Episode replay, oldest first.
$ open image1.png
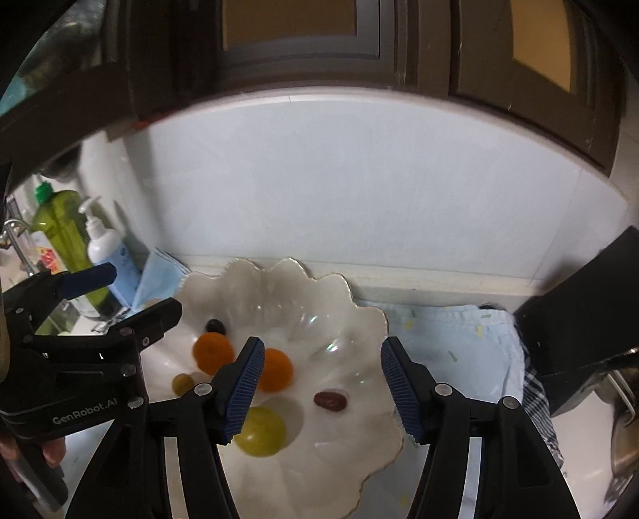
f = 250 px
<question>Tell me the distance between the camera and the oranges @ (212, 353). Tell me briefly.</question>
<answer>About 22.2 cm.</answer>
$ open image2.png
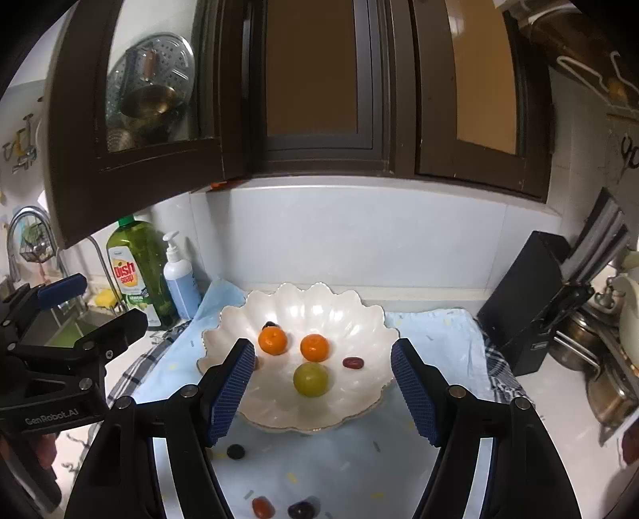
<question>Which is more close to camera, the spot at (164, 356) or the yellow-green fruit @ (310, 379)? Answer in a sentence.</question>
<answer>The yellow-green fruit @ (310, 379) is closer.</answer>
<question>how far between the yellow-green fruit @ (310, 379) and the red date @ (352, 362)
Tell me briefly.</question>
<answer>Approximately 7.9 cm.</answer>
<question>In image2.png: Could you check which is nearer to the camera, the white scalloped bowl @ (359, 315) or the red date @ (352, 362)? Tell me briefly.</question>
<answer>The red date, by the look of it.</answer>
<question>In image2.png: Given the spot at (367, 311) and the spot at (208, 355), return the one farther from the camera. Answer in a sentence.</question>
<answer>The spot at (367, 311) sits farther back.</answer>
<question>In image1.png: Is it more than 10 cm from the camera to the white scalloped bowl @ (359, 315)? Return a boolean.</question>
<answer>True</answer>
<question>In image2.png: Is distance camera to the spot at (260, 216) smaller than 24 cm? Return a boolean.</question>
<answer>False</answer>
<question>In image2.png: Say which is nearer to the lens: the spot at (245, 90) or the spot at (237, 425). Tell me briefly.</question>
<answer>The spot at (237, 425).</answer>
